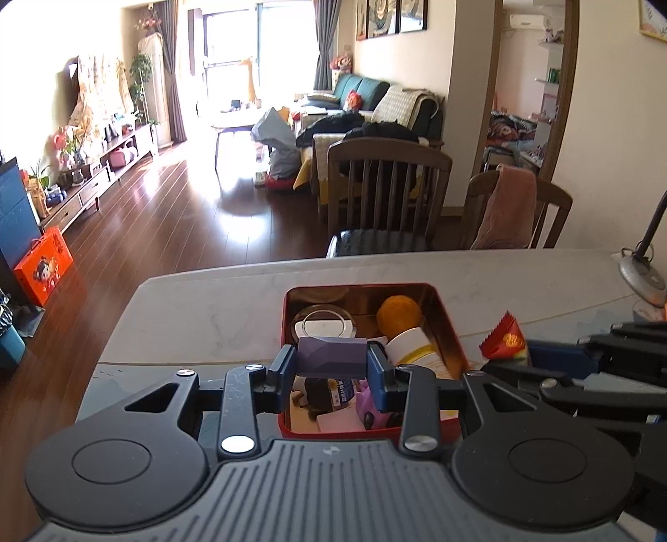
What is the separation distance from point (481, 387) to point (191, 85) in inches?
197.62

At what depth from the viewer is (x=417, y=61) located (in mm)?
1909

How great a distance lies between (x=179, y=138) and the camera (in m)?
3.877

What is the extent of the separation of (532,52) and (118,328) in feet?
16.902

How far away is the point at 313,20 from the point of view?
3292mm

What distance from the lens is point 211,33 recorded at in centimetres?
328.1

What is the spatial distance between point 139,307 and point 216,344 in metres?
0.156

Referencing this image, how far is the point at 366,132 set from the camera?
5.351 feet

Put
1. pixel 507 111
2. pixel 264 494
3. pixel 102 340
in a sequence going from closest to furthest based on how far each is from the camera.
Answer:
1. pixel 264 494
2. pixel 102 340
3. pixel 507 111

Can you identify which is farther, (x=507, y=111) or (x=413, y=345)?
(x=507, y=111)

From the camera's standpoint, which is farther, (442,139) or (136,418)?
(442,139)

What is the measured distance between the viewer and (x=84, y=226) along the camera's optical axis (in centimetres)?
211.1

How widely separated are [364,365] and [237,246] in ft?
6.158

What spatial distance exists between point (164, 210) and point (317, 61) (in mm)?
3136

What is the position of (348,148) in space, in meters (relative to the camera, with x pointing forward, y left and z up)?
(1.027, -0.067, 0.450)

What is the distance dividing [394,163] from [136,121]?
3.728 meters

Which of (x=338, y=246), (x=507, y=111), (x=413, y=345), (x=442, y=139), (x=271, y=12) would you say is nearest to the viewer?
(x=413, y=345)

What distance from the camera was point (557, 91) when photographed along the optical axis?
186.7 centimetres

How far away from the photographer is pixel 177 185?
271.1 centimetres

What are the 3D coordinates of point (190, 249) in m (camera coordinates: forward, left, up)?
(1.876, 0.898, 0.180)

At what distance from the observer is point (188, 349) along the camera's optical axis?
1.187 ft

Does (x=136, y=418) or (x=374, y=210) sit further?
(x=374, y=210)

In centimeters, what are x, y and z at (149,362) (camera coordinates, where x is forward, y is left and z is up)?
(33.9, 22.8, -10.8)
